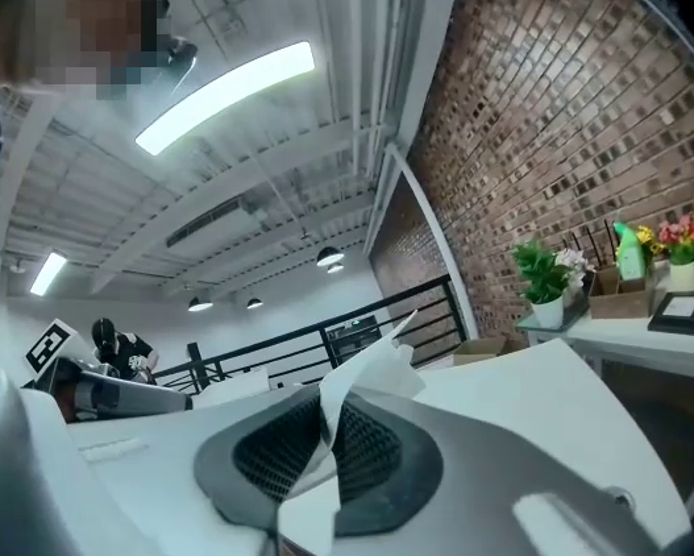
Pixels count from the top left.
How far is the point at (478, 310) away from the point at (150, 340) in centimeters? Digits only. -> 543
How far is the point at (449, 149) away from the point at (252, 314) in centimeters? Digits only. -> 511
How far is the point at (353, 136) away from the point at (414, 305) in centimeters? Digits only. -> 301
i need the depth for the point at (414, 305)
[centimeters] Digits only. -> 373
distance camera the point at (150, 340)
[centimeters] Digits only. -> 281
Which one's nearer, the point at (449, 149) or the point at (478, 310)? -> point at (449, 149)
